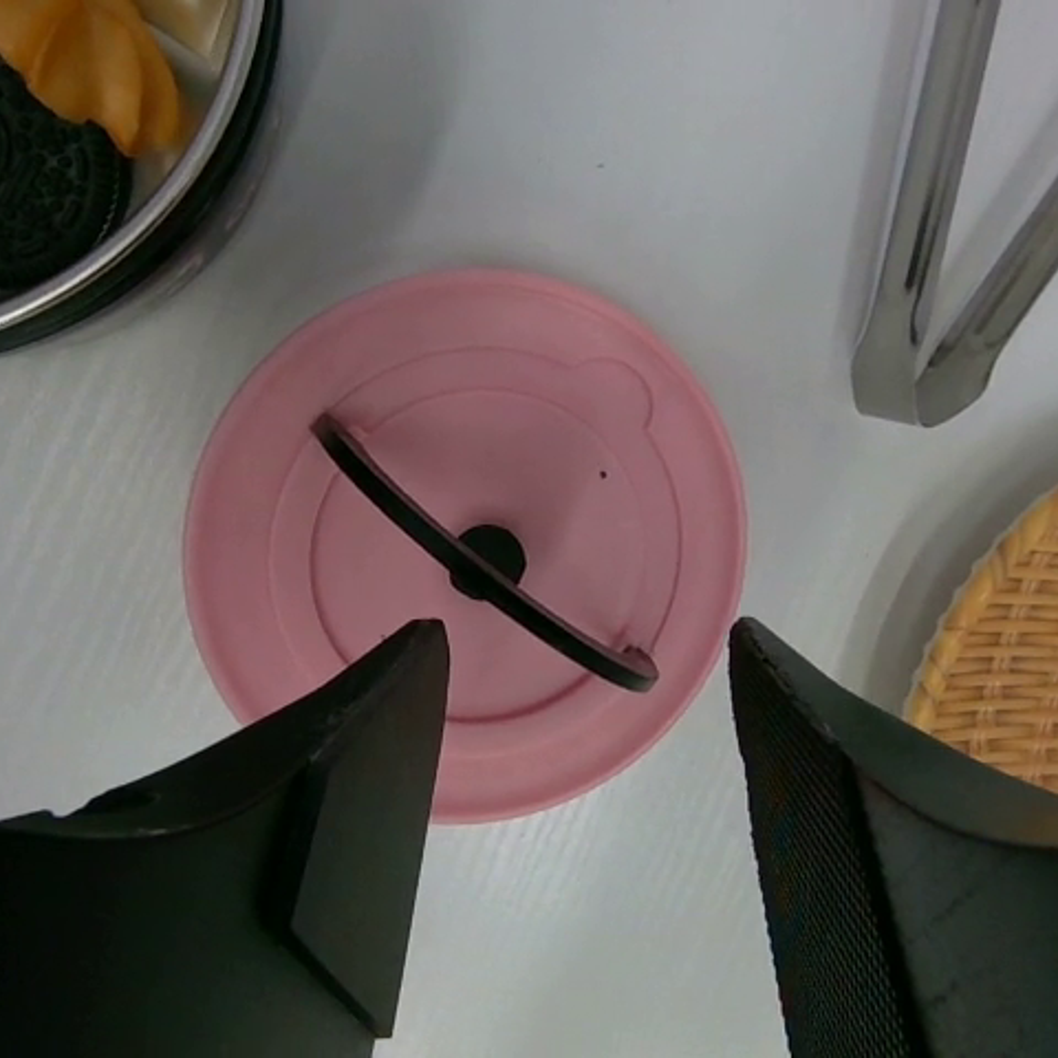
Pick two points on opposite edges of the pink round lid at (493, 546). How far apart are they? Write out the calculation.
Real size ≈ 12.0 cm
Opposite edges: (227, 410), (716, 660)
Size in pixels = √((716 - 227)² + (660 - 410)²) = 549 px
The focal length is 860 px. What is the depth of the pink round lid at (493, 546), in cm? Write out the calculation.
Depth = focal length · real size / size in pixels = 860 · 12.0 / 549 = 18.8 cm
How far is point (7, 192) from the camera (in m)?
0.145
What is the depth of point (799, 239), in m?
0.207
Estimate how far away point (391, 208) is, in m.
0.181
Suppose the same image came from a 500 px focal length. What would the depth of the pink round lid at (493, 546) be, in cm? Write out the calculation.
Depth = focal length · real size / size in pixels = 500 · 12.0 / 549 = 10.9 cm
